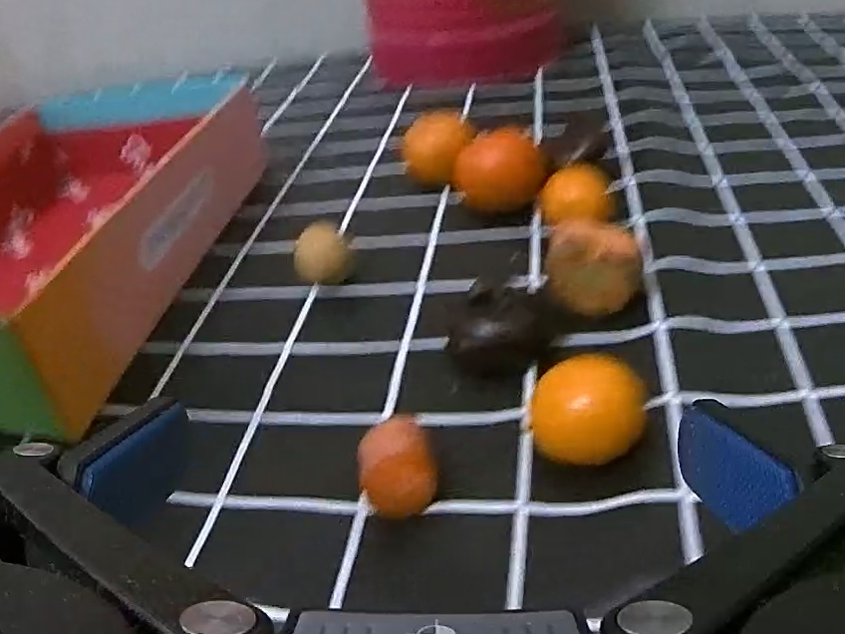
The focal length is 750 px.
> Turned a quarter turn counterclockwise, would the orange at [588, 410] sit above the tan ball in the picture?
yes
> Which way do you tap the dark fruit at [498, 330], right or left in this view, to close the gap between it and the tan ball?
left
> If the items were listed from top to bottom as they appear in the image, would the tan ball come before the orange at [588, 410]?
yes
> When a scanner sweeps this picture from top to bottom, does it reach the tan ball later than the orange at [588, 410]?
no
